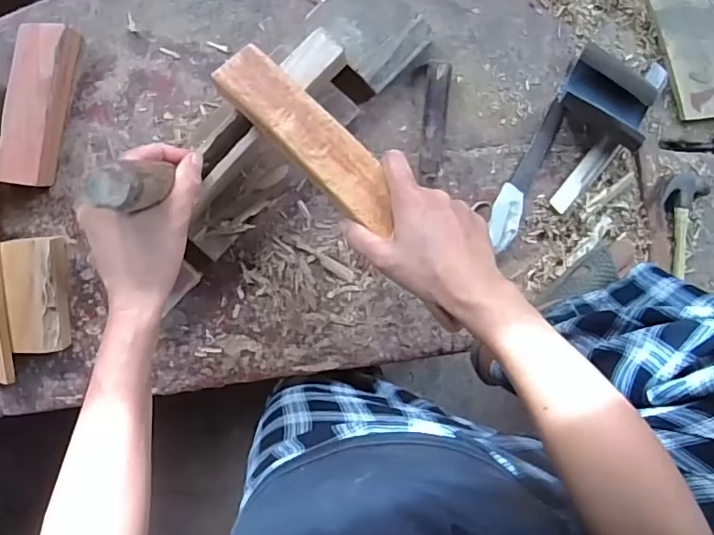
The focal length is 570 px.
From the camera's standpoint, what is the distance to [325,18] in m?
0.54

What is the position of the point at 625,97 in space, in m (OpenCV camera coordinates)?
(0.319, -0.205, 0.586)

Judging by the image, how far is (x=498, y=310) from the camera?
37.8 centimetres

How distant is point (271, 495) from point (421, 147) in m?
0.37

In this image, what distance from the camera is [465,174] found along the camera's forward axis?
60.5cm

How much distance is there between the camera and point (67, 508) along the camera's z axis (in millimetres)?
295

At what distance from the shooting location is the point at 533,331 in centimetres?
36.2

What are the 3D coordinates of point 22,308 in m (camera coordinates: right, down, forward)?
(-0.354, 0.034, 0.529)

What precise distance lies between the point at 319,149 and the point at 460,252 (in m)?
0.14

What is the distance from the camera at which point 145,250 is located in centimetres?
34.6

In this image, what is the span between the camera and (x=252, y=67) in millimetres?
448

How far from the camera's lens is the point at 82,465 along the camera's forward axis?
309mm

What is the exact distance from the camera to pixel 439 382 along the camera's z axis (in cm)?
123.8

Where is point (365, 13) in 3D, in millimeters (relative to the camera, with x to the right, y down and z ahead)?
(22, -257, 535)
